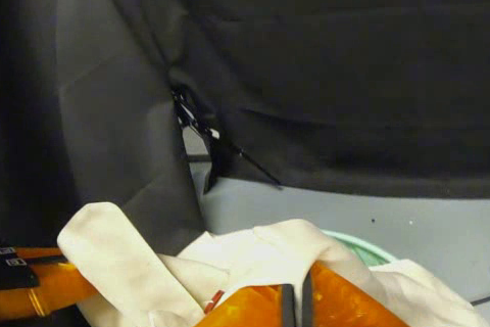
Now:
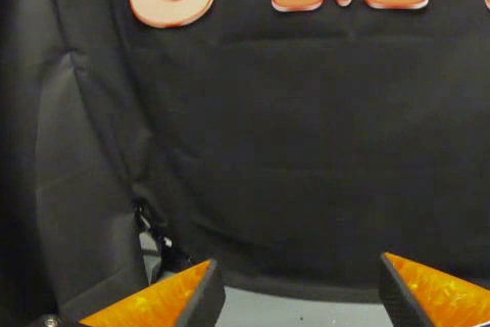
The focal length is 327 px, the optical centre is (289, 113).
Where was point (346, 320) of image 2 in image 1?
[426, 221]
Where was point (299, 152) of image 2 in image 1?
out of view
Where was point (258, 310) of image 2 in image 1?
[324, 211]
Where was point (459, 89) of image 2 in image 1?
out of view
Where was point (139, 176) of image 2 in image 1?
[176, 60]
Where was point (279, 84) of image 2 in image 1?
out of view
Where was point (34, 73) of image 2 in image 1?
out of view
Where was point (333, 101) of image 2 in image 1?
out of view
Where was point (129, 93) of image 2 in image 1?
out of view
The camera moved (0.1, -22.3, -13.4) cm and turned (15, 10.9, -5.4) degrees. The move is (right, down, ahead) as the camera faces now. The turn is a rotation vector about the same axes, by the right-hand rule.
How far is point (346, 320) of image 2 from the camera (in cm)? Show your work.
In image 1: (426, 221)
Lens distortion: too large to triangulate
Depth by eye ≈ 96.5 cm
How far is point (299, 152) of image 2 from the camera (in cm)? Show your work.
In image 1: out of view, so can't triangulate
Depth by eye ≈ 88.7 cm
